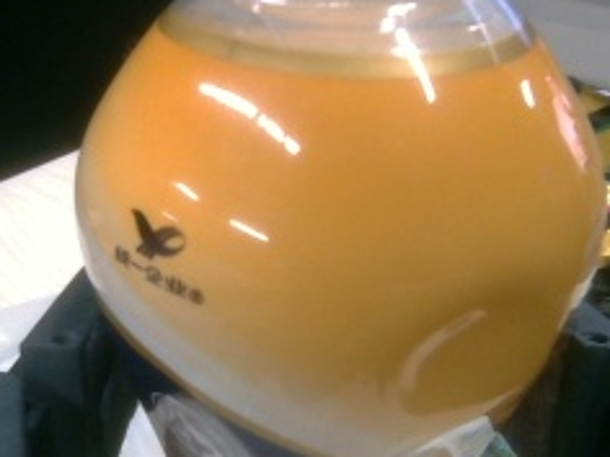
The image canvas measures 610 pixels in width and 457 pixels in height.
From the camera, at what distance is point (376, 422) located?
0.204 feet

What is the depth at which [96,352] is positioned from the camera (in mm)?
73

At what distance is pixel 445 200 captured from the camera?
0.057 m

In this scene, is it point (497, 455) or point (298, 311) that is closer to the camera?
point (298, 311)

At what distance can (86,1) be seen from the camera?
1.110 m

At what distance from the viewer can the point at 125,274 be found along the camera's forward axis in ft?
0.200

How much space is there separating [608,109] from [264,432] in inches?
9.87

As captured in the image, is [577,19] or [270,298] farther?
[577,19]

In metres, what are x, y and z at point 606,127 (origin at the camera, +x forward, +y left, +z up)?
(0.260, -0.131, 0.044)

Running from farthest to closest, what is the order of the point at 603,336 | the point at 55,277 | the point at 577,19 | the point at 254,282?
the point at 577,19 → the point at 55,277 → the point at 603,336 → the point at 254,282

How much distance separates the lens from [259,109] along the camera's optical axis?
5.8 cm

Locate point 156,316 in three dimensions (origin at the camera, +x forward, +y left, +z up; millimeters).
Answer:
(60, 16, -10)

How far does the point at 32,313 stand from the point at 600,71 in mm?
1593

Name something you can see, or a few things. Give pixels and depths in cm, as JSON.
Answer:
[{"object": "bottle", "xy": [339, 231], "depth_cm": 5.5}]

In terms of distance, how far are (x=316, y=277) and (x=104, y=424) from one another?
0.041 meters

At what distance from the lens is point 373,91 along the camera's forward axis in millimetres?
57

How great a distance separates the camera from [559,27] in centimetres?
152.9

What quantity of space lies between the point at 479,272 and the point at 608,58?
166.4 cm
